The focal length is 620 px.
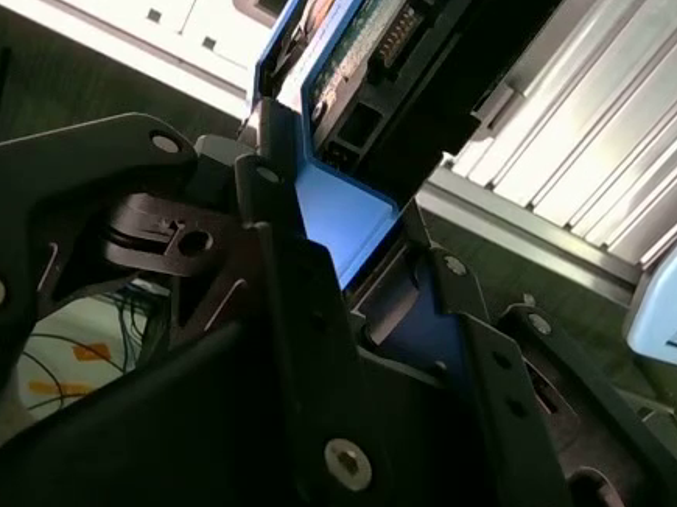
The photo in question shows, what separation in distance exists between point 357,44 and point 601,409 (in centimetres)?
8.7

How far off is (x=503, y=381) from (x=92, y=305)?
4.678 feet

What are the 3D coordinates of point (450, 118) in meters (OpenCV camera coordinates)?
(0.022, -0.027, 0.124)

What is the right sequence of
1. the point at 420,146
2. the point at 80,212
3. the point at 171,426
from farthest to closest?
the point at 420,146
the point at 80,212
the point at 171,426

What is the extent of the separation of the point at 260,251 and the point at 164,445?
1.39 inches

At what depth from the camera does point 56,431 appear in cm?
6.0

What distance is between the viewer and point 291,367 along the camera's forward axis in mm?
76

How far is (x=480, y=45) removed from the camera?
114 millimetres

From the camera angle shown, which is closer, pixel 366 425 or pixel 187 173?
pixel 366 425

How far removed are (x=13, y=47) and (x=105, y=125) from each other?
51.30 inches

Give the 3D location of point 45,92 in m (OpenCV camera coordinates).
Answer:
(-0.619, -0.340, 1.232)

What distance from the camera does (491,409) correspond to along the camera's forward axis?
0.09 m

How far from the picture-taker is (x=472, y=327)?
10.6cm

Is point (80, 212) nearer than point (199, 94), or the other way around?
point (80, 212)

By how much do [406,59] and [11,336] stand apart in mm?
88

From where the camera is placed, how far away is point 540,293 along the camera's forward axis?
1.64 m

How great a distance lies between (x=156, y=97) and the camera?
4.107ft

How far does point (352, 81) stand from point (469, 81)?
2.5 centimetres

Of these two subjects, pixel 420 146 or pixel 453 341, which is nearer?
pixel 453 341

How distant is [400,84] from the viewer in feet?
0.40

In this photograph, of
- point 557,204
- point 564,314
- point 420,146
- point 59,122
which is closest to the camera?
point 420,146

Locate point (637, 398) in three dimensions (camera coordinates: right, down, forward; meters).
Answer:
(0.768, 0.373, 1.684)

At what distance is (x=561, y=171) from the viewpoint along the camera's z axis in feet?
1.58
